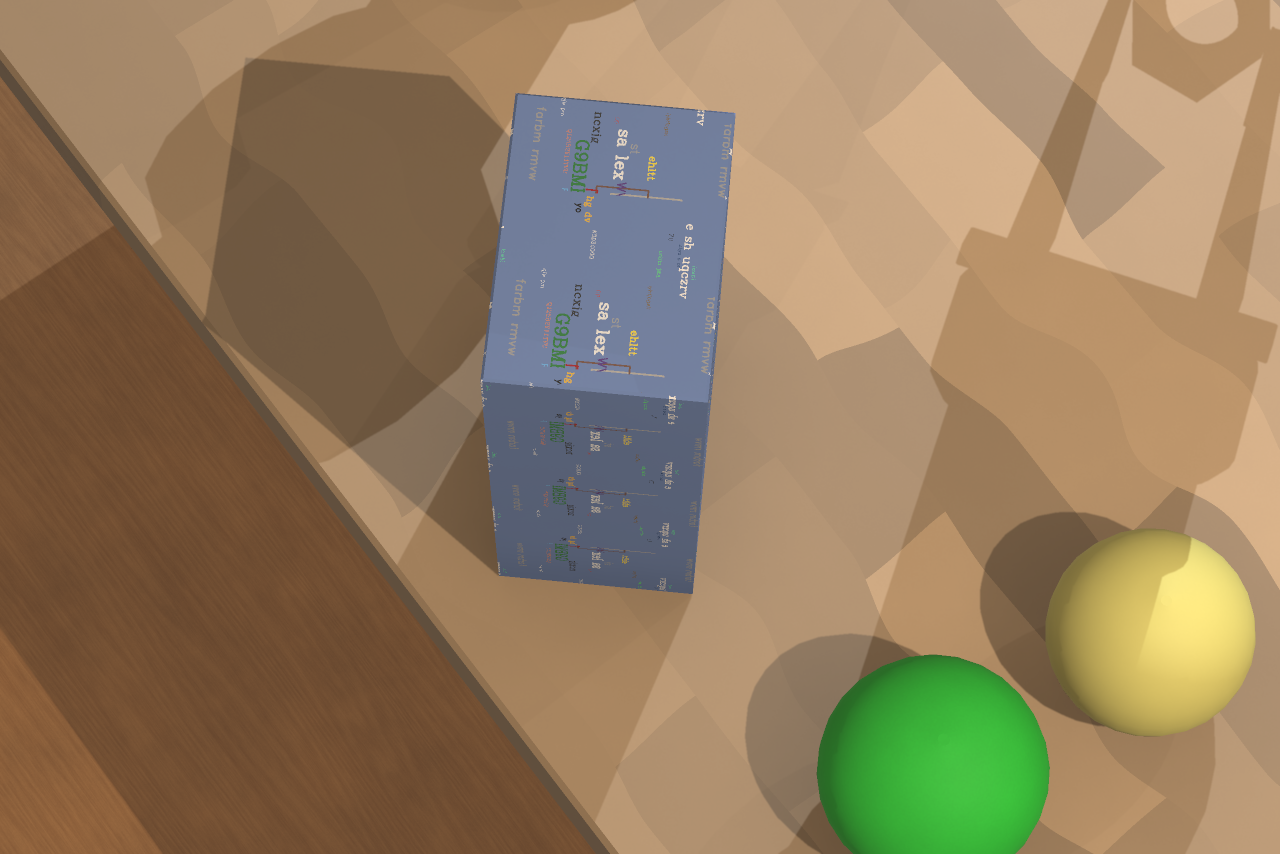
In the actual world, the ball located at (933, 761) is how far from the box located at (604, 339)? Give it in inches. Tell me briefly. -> ~6.8 inches
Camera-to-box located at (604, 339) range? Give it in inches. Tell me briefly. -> The depth is 37.2 inches.
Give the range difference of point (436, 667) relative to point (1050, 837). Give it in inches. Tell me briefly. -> Looks like 26.1 inches.
